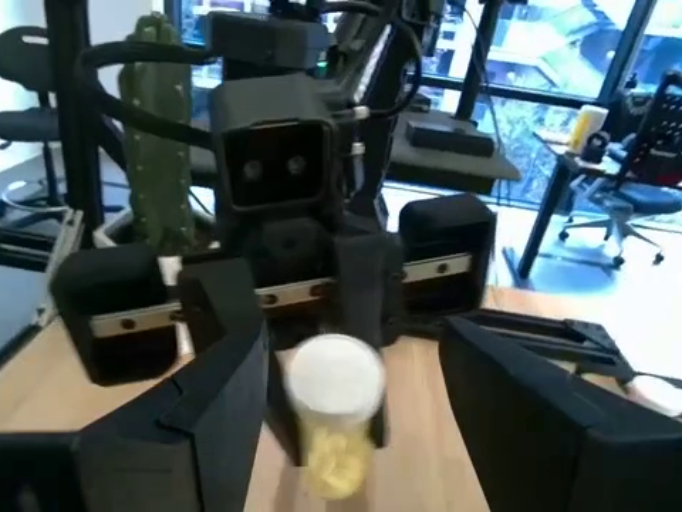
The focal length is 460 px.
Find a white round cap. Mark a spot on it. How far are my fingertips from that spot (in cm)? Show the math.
Where the fingertips would meet: pixel (362, 334), depth ≈ 10.9 cm
White round cap: pixel (334, 371), depth ≈ 12.8 cm
Forward = object depth - fingertip depth = 12.8 - 10.9 = 1.9 cm
Right of the fingertips ≈ -0.6 cm
Down from the fingertips ≈ 1.4 cm
Total distance = √(forward² + right² + down²) = √(1.9² + (-0.6)² + 1.4²) = 2.4 cm
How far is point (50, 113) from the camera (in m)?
2.30
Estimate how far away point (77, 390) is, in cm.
47.8
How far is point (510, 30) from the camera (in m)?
3.23
